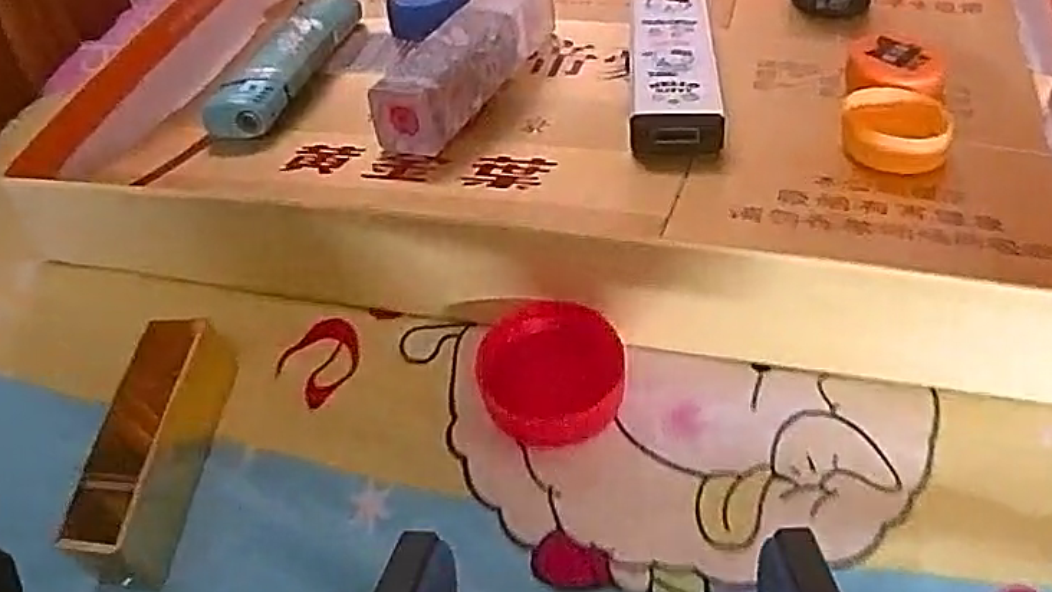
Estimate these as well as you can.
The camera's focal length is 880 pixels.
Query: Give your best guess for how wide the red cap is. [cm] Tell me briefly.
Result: Around 3.2 centimeters across.
